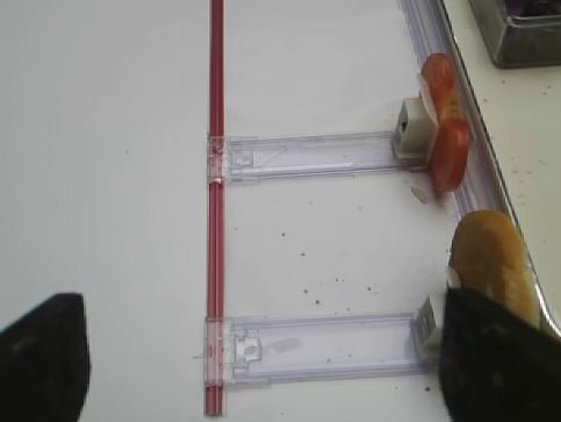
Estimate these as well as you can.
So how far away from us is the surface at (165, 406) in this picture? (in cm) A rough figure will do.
The depth is 32 cm.
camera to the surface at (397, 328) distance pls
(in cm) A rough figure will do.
About 34 cm from the camera.
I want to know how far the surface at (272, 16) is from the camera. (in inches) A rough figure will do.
19 in from the camera.
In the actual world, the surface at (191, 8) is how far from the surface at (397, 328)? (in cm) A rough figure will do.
Around 33 cm, point to point.
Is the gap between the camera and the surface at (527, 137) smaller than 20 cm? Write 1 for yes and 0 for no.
0
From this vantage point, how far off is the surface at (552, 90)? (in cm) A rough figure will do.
It's about 43 cm away.
